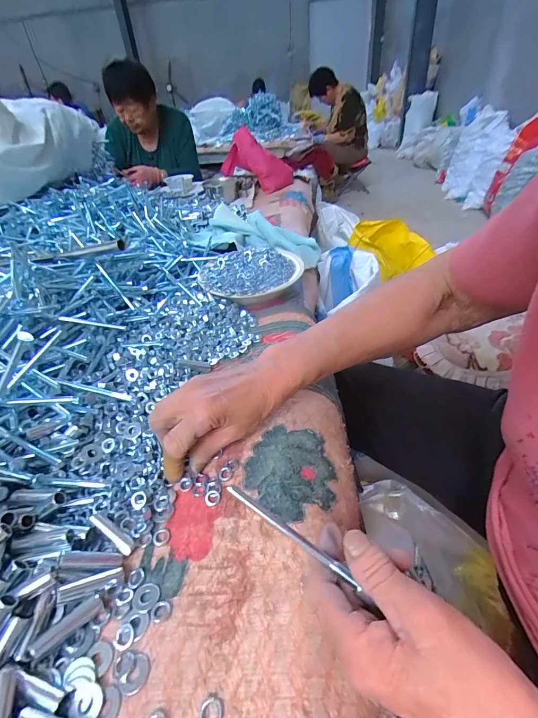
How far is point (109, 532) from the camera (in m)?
0.270
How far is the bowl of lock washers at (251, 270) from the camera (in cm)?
59.0
